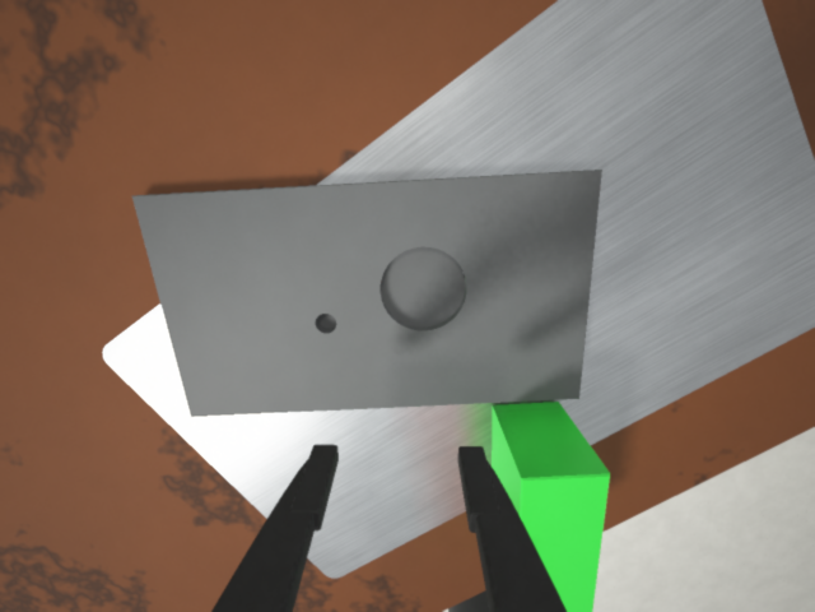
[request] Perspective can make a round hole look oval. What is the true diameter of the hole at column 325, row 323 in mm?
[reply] ~11 mm
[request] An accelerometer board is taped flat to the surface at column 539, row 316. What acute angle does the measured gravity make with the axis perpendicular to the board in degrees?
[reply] ~0 degrees
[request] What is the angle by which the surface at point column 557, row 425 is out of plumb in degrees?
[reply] ~0 degrees
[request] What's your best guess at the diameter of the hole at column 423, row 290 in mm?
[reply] ~44 mm
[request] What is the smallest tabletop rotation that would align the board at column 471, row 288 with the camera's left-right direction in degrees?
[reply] ~3 degrees
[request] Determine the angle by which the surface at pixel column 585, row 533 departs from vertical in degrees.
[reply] ~90 degrees
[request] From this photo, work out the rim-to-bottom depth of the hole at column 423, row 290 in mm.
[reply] ~6 mm
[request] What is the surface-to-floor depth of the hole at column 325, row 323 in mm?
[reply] ~7 mm
